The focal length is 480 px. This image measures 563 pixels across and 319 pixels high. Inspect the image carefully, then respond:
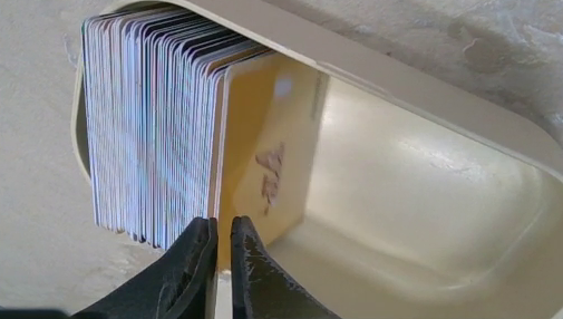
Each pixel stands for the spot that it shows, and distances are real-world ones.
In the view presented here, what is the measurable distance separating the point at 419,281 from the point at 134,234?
0.423 feet

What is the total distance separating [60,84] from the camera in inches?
9.25

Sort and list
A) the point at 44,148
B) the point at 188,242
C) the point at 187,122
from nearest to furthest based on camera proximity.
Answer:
the point at 188,242
the point at 187,122
the point at 44,148

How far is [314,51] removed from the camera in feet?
0.507

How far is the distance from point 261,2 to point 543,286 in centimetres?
15.1

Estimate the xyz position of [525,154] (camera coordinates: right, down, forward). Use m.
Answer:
(0.073, -0.002, 0.149)

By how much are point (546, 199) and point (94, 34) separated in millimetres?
176

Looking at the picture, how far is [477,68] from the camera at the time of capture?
0.175 metres

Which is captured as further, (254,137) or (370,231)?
(370,231)

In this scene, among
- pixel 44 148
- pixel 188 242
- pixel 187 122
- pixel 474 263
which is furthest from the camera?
pixel 44 148

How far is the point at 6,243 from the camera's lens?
31.3cm

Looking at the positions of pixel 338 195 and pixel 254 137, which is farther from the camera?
pixel 338 195

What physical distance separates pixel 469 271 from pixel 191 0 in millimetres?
163

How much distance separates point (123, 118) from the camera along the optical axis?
0.159m

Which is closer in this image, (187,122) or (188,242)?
(188,242)

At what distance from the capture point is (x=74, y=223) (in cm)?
28.2

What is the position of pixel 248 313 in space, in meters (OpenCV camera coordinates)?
(-0.005, 0.024, 0.075)

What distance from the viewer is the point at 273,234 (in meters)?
0.208

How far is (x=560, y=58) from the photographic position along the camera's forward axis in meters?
0.166

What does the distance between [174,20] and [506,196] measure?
0.471 ft

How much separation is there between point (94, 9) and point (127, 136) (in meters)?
0.083

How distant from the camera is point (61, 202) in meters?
0.276

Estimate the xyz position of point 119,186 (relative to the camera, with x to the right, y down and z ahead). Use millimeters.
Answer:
(-60, 10, 173)
